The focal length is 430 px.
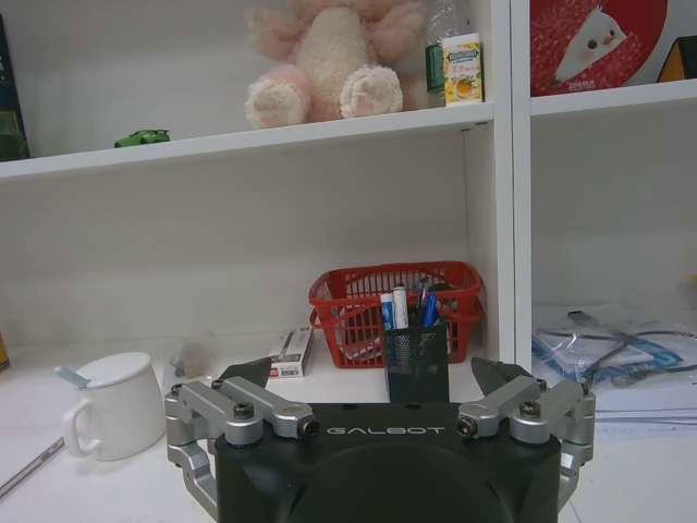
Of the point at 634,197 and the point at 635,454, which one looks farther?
the point at 634,197

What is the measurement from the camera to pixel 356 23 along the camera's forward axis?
566mm

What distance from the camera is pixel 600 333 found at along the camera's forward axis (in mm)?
558

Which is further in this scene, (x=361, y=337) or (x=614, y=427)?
(x=361, y=337)

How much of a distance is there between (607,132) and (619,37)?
14.3cm

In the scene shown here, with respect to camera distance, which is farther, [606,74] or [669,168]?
[669,168]

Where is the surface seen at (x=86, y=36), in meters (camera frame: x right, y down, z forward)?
(-0.444, -0.391, 0.717)

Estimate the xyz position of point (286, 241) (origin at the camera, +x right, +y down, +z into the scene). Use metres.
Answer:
(-0.112, -0.047, 0.766)

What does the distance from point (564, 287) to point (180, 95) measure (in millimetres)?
734

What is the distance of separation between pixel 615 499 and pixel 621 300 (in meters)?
0.46

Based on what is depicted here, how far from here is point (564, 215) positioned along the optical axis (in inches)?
27.69

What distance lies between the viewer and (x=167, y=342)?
819 mm

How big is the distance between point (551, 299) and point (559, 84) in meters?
0.35

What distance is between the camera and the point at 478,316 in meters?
0.60

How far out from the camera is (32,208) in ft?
2.65

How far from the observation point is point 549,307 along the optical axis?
723mm

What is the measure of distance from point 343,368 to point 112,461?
31.1 cm

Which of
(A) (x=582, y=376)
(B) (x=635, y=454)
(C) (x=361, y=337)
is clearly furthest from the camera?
(C) (x=361, y=337)

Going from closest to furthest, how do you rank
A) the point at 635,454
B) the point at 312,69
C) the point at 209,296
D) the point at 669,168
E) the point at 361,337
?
the point at 635,454 → the point at 312,69 → the point at 361,337 → the point at 669,168 → the point at 209,296

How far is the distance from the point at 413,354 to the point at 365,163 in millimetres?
355

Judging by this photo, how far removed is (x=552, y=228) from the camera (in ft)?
2.33

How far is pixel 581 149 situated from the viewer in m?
0.67

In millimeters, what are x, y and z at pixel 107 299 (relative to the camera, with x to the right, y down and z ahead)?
(-478, 62, 840)
